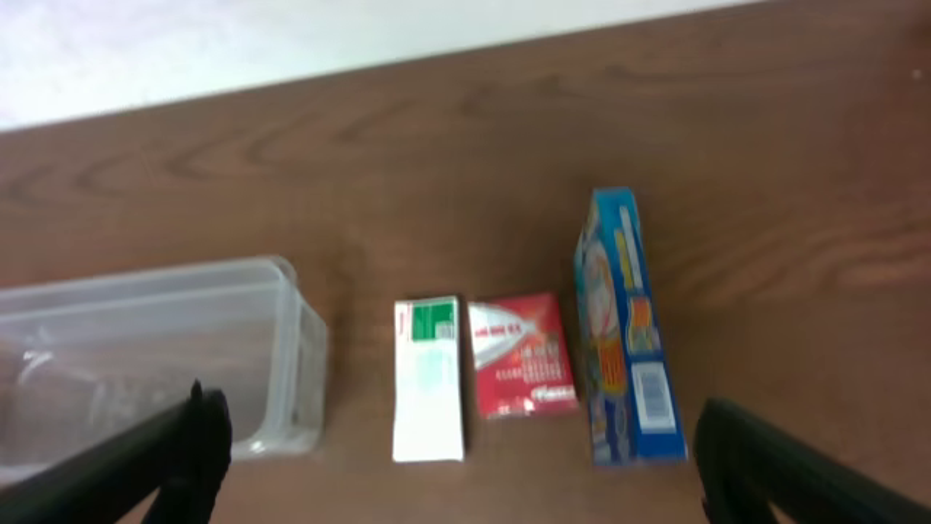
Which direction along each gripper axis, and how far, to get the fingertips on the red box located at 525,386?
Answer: Using the gripper's own axes, the move from the fingertips to the red box located at 525,386 is 44 mm right, 148 mm down and 195 mm forward.
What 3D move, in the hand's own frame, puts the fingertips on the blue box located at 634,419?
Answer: Go 92 mm right, 111 mm down and 122 mm forward.
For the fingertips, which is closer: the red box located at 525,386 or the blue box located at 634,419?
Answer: It's the blue box.
